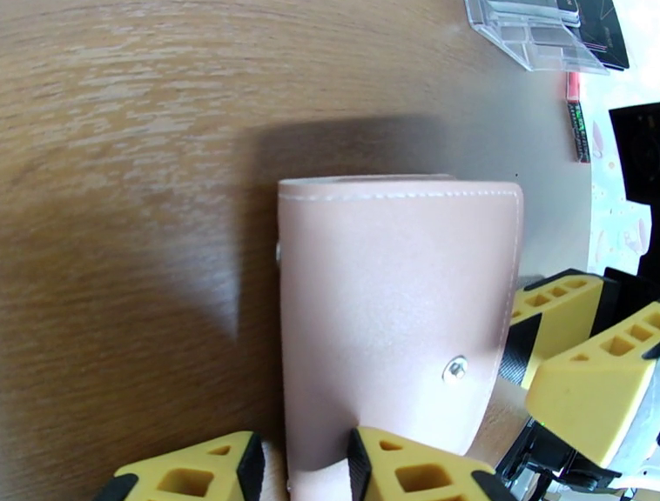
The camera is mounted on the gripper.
Input: Range to point (322, 398)?
Output: 8.0 cm
Input: Range to point (462, 103)?
Output: 13.0 cm
Input: Range to point (366, 390)?
Output: 8.4 cm
Input: Range to point (92, 190)?
Output: 5.4 cm
